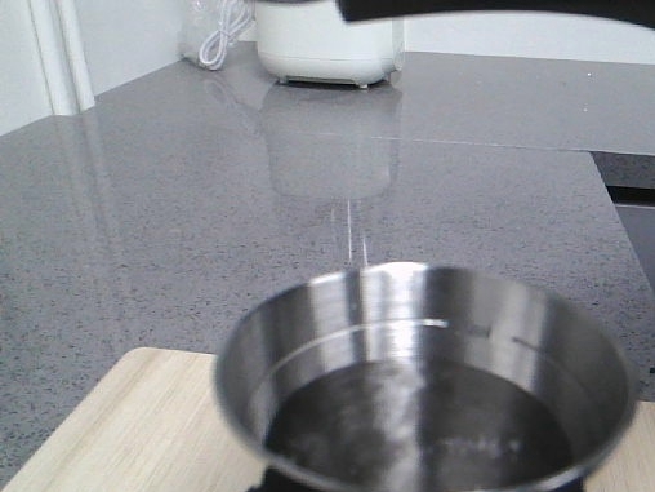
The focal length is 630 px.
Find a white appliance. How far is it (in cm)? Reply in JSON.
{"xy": [307, 44], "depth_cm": 89.8}
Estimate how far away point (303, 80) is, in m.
0.945
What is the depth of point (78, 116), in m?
0.757
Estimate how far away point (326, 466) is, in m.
0.121
